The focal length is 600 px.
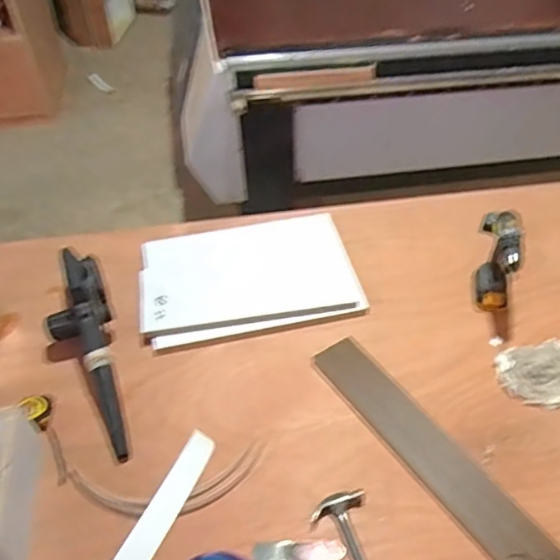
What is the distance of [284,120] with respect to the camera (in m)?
1.910

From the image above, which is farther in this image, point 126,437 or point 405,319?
point 405,319

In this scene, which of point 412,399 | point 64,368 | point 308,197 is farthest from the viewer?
point 308,197

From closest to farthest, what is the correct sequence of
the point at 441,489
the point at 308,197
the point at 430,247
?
the point at 441,489, the point at 430,247, the point at 308,197

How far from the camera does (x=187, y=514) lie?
3.416ft

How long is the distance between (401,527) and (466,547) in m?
0.117

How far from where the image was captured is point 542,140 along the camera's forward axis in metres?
2.128

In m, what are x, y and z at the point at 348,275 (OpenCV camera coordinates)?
(0.164, -0.008, 1.409)

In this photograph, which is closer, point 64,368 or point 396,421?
point 396,421

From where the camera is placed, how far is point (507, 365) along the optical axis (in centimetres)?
123.1

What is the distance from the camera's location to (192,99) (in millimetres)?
2139

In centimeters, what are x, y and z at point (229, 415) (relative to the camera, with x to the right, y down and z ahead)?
(-10.0, 27.2, 118.4)

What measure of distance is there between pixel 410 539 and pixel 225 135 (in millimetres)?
1352

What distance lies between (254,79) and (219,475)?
1162 mm

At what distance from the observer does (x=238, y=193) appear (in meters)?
2.091

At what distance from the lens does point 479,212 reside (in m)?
1.614

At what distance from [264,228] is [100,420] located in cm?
62.7

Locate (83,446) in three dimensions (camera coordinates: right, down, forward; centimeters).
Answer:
(-37.8, 32.5, 116.3)

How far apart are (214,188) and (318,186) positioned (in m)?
0.365

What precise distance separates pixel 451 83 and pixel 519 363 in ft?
3.410

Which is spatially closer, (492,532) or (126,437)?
(492,532)

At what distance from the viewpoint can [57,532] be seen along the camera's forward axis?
108.6 cm

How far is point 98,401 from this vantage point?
3.901 feet
